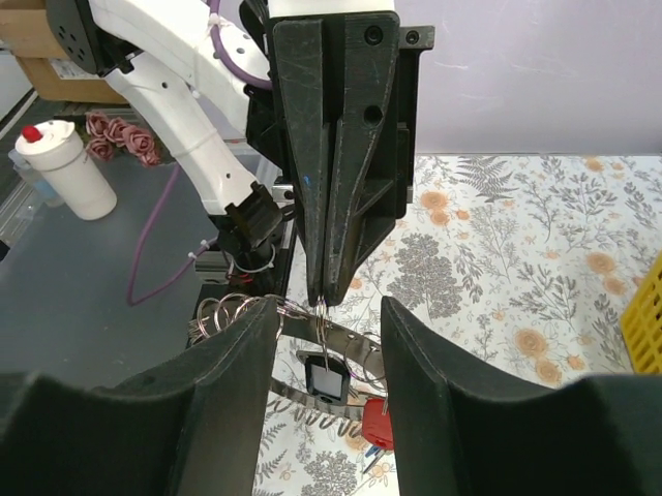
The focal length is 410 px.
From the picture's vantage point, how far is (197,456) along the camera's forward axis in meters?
0.063

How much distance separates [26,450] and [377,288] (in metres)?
0.573

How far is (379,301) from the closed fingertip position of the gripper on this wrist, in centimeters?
44.4

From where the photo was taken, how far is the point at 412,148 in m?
0.208

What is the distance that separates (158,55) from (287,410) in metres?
0.409

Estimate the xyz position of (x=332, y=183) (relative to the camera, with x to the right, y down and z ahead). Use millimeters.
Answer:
(0, -29, 171)

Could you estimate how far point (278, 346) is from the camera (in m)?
0.553

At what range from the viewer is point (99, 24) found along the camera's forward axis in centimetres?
36.2

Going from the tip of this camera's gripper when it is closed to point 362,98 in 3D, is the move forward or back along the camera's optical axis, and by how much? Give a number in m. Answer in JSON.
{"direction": "forward", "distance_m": 0.021}

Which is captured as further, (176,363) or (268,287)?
(268,287)

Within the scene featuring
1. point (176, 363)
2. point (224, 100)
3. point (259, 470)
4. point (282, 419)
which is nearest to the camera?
point (176, 363)

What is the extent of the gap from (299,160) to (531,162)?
0.691 m

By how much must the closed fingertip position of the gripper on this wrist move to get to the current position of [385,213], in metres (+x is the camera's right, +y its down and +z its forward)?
(0.030, -0.040, 0.066)

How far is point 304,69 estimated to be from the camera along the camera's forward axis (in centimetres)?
17.2

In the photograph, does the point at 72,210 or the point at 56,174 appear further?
the point at 72,210

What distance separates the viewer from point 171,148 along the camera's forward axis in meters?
0.473

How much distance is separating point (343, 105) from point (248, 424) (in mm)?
130

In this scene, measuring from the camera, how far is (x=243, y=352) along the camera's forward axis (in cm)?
9.3

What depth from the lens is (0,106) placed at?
3.382ft

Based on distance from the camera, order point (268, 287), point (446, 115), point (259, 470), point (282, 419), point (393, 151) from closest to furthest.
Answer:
point (393, 151), point (259, 470), point (282, 419), point (268, 287), point (446, 115)

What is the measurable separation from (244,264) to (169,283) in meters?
0.136

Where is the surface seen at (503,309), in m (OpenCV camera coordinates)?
(0.238, 0.079, 0.560)

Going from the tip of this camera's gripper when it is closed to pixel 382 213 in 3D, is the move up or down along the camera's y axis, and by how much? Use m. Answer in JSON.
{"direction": "up", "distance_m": 0.040}

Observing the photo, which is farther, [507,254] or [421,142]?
[421,142]

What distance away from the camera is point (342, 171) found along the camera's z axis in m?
0.168

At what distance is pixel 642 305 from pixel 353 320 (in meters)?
0.348

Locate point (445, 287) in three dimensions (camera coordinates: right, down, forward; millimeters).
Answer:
(165, 51, 589)
